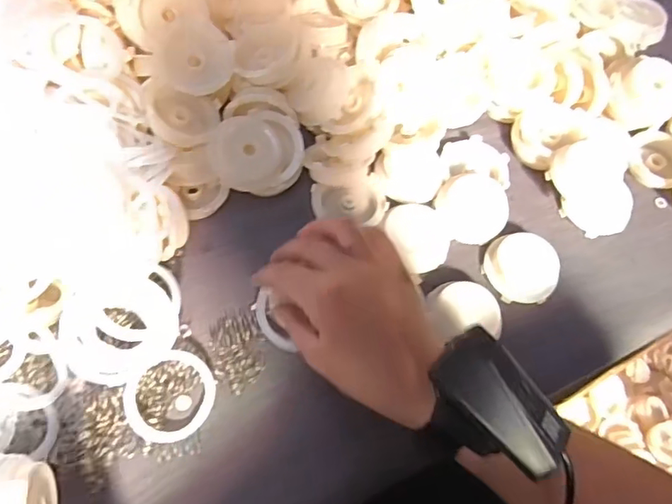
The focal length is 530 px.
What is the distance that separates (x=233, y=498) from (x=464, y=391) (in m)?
0.173

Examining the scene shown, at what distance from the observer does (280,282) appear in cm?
30.7

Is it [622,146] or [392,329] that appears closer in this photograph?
[392,329]

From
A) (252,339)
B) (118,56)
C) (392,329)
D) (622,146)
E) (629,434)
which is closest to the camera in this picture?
(392,329)

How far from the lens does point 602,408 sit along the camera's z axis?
0.764 meters

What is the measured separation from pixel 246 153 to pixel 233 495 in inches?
8.89

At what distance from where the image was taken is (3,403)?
317 millimetres

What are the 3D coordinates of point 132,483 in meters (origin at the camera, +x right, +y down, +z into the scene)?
(-0.120, 0.137, 0.314)

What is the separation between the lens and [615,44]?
46.7cm

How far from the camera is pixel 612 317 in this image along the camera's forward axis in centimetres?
39.7

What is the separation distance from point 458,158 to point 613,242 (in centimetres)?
13.9

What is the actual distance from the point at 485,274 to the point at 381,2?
245 mm

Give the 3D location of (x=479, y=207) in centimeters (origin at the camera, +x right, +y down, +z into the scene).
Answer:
(11.0, -3.4, 40.9)

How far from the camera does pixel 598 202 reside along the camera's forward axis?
1.366 feet

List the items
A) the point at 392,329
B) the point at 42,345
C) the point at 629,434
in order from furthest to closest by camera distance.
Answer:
1. the point at 629,434
2. the point at 42,345
3. the point at 392,329

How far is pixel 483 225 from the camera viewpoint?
40.8 centimetres

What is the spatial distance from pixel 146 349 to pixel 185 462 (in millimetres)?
72

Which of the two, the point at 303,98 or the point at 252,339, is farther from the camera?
the point at 303,98

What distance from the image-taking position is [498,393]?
0.237m

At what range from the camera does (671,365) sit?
89.5cm

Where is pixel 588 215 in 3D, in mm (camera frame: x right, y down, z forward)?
(199, -29, 418)

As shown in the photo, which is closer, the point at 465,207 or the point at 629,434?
the point at 465,207

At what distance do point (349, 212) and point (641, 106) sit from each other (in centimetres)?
25.2
